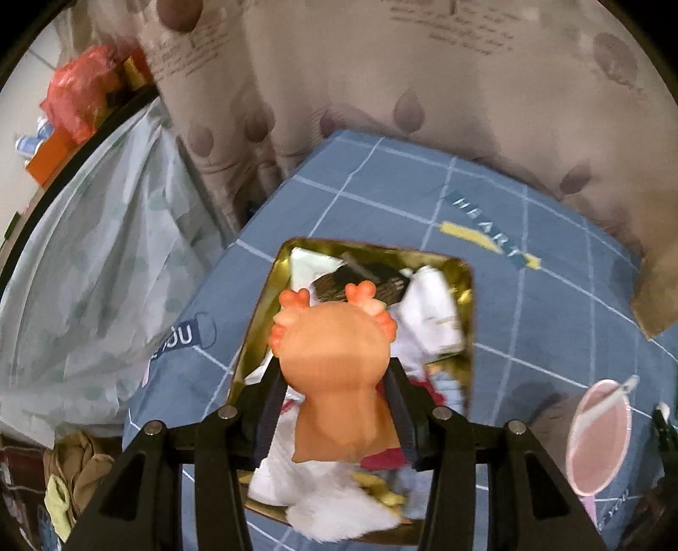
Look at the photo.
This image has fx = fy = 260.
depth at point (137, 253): 495 mm.
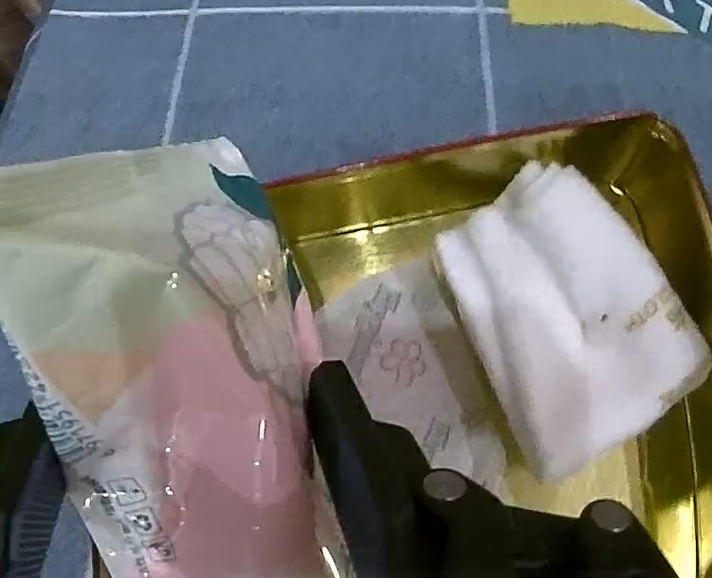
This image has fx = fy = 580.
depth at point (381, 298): 183 mm.
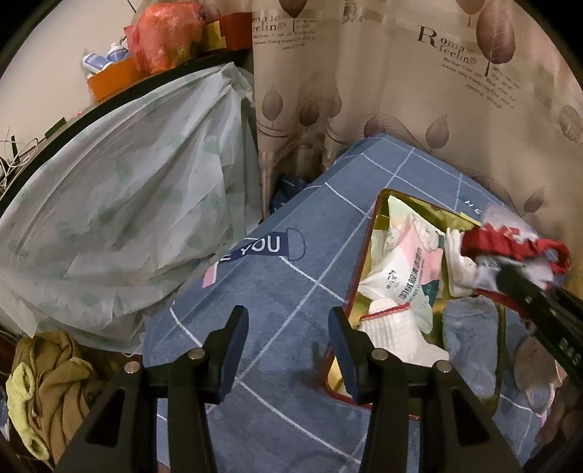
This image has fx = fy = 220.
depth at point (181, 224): 568 mm.
